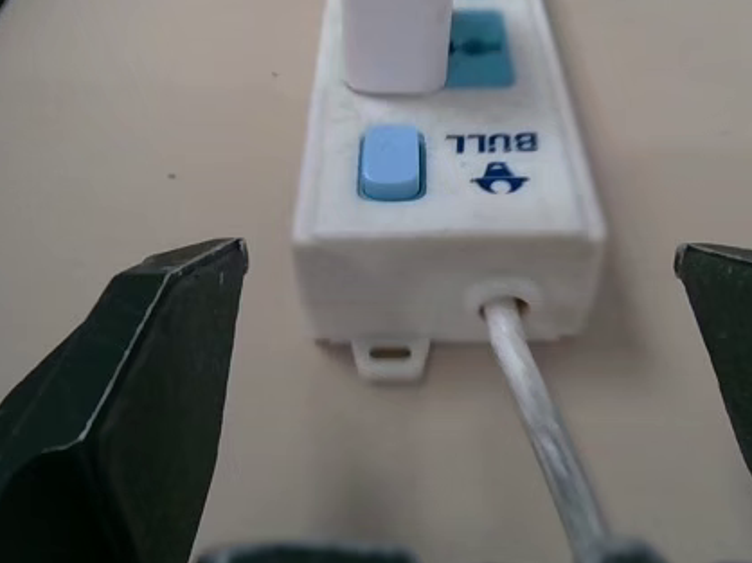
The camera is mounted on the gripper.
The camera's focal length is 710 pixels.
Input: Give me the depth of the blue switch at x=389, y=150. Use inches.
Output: 5.3 inches
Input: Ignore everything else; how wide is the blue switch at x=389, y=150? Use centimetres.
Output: 1.2 centimetres
